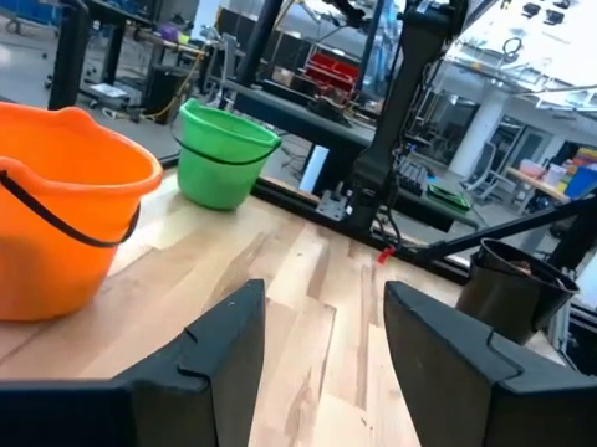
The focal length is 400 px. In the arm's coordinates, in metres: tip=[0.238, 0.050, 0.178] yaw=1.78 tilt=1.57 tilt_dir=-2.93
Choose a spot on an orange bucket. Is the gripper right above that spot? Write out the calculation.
Orange bucket: at (25, 212)
Where the gripper would land: below the picture
Error right in the picture ~ -0.154 m
Error up in the picture ~ 0.135 m
Picture right, in the arm's axes = (cos(yaw), sin(yaw)) = (cos(1.78), sin(1.78)) = (-0.208, 0.978)
Picture up, in the arm's axes = (-sin(yaw), cos(yaw)) = (-0.978, -0.208)
Move = error right * picture right + error up * picture up = -0.154 * (-0.208, 0.978) + 0.135 * (-0.978, -0.208) = (-0.100, -0.179) m
Goal = tip + move = (0.238, 0.050) + (-0.100, -0.179) = (0.138, -0.129) m
Distance to move = sqrt((-0.100)**2 + (-0.179)**2) = 0.205 m
Lined up (within 0.02 m)? 0.205 >= 0.02, so no
